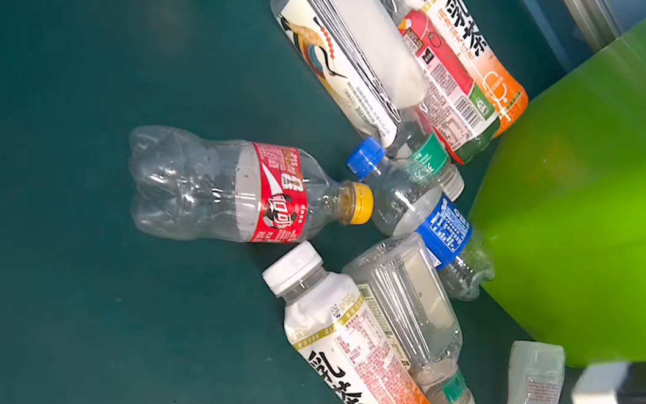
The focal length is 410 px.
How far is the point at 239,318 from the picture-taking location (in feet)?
0.965

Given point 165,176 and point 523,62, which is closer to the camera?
point 165,176

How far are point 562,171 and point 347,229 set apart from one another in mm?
184

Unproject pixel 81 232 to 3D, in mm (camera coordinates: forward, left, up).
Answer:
(275, 142, -21)

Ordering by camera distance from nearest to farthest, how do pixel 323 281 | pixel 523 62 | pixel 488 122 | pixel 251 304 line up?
pixel 323 281, pixel 251 304, pixel 488 122, pixel 523 62

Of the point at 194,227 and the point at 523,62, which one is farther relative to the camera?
the point at 523,62

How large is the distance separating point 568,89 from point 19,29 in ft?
1.402

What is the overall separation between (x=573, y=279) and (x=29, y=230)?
0.390 metres

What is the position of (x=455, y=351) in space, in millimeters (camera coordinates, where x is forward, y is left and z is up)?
(306, -108, -113)

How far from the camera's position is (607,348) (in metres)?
0.358

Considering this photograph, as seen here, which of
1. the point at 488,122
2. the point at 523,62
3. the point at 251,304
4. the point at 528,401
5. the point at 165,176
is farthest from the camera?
the point at 523,62

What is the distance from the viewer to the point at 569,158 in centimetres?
32.4

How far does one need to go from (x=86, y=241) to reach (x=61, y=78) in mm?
95

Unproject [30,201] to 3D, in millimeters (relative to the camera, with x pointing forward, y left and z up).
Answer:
(271, 164, -4)

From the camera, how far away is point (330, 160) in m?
0.362

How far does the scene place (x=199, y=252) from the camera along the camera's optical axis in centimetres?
29.7

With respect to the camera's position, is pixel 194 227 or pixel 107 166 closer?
pixel 194 227

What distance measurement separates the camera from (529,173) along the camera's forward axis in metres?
0.363

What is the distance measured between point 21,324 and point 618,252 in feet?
1.285

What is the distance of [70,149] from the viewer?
0.287 m

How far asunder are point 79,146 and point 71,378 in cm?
13.0

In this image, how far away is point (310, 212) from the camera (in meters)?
0.280

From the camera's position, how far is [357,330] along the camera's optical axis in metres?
0.264
